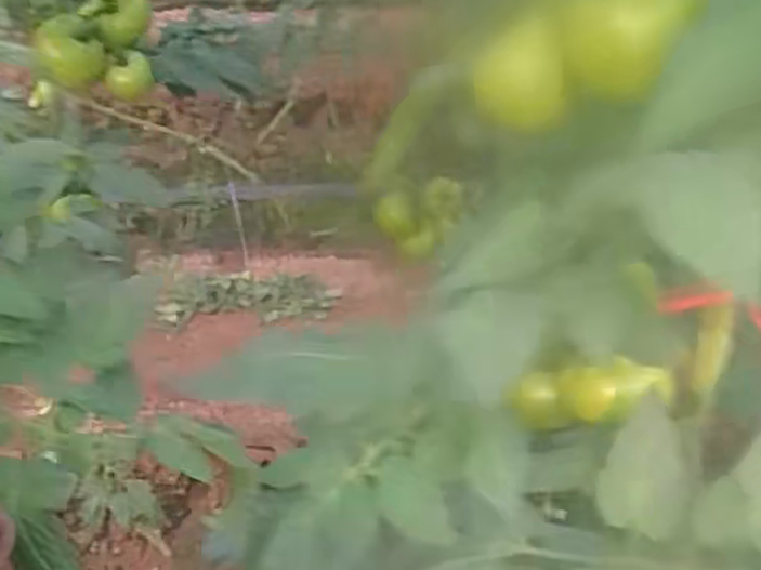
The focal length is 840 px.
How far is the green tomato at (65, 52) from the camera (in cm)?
98.7
